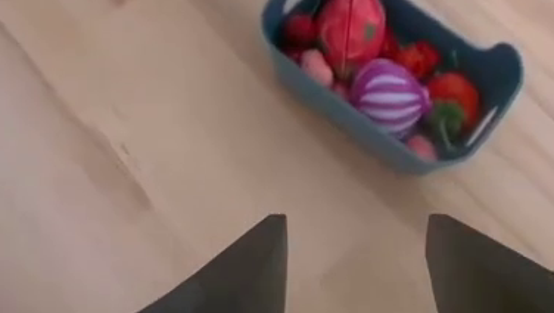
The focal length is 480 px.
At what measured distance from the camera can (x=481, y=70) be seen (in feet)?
1.031

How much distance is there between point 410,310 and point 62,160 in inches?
9.69

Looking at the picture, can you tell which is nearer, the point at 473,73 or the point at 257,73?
the point at 473,73

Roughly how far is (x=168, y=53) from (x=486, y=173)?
24.4 cm

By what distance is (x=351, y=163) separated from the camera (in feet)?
1.073

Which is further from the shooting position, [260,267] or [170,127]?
[170,127]

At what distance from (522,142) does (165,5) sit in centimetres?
28.4

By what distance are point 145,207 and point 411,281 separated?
0.585ft

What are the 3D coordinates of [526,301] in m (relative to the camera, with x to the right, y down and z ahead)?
(0.035, 0.020, 0.064)

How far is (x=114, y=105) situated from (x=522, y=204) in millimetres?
291

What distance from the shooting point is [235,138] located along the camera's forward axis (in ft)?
1.093

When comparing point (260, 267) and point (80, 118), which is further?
point (80, 118)

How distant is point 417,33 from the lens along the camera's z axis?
33.3 centimetres

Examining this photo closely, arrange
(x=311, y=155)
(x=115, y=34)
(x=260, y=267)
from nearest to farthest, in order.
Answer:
1. (x=260, y=267)
2. (x=311, y=155)
3. (x=115, y=34)

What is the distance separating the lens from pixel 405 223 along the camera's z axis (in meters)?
0.313

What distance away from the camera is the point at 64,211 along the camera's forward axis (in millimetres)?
317

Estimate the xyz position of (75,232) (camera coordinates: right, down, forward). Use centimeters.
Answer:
(-12.6, 4.8, 31.3)

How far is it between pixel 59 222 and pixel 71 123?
0.068 meters

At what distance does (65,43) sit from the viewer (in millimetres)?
356

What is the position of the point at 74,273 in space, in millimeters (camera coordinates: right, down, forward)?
(-123, 72, 304)

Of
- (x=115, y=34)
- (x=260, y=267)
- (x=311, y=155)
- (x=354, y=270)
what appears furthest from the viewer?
(x=115, y=34)

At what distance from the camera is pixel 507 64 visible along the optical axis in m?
0.293

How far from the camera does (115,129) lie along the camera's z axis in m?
0.335
